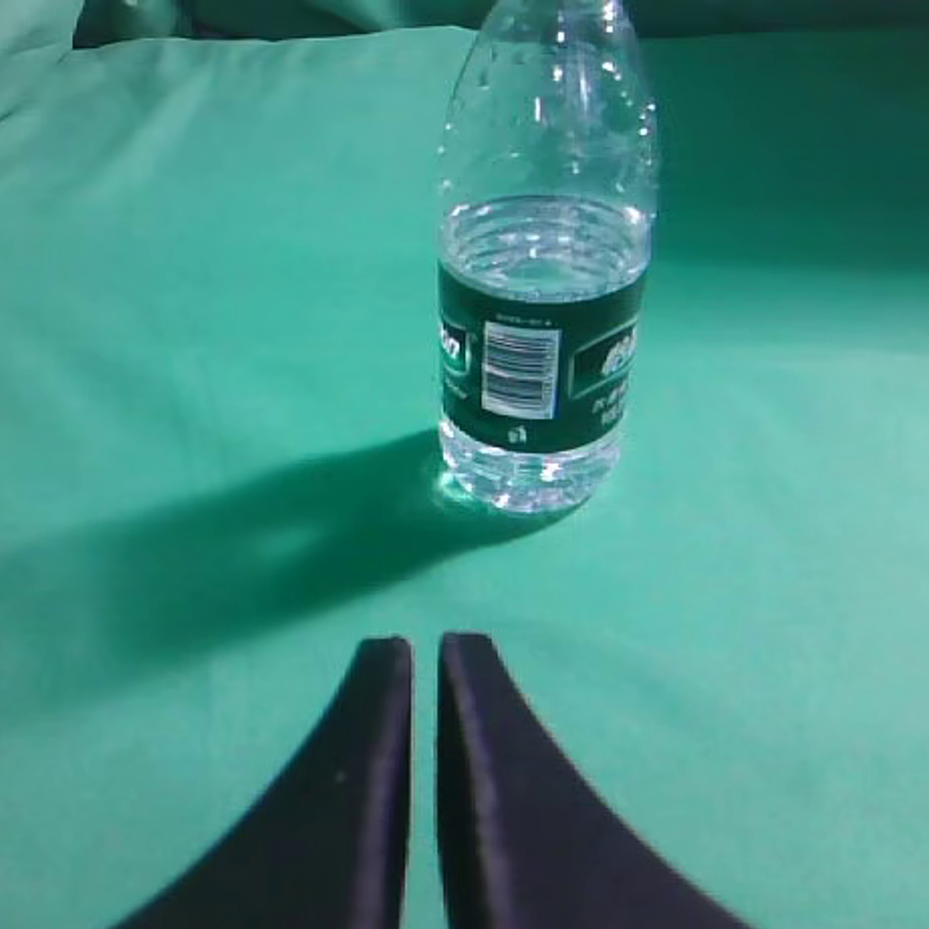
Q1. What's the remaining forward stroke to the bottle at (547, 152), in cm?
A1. 15.5cm ahead.

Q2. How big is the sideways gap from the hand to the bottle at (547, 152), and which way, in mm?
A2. About 30mm to the right.

